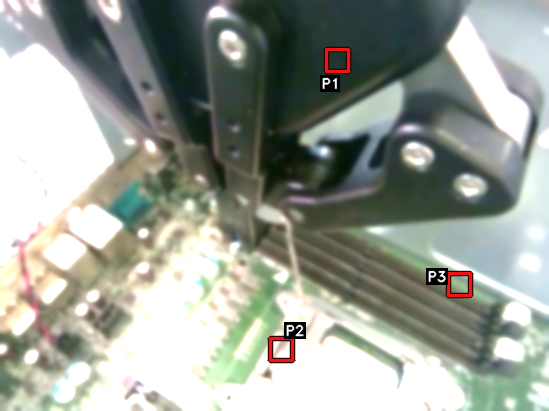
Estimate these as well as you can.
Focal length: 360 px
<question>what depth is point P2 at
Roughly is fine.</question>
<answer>18 cm</answer>
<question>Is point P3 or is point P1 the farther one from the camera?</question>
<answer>Point P3</answer>
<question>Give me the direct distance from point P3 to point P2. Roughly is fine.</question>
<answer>11 cm</answer>
